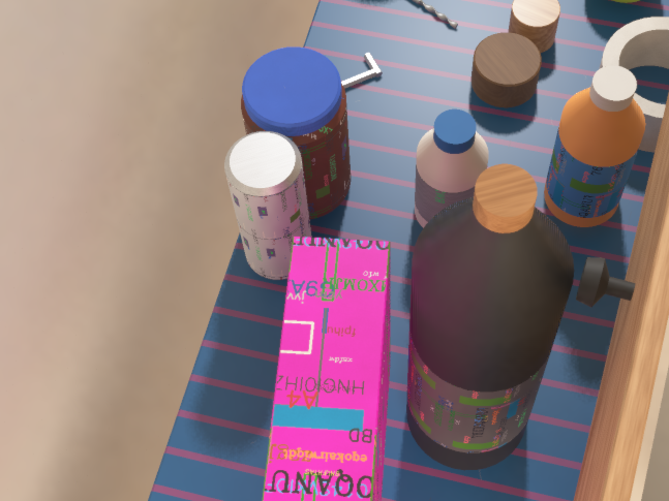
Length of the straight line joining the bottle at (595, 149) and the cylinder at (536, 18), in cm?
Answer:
19.3
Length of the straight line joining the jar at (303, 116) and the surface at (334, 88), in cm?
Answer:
3.2
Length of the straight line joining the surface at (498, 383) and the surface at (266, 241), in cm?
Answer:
23.6
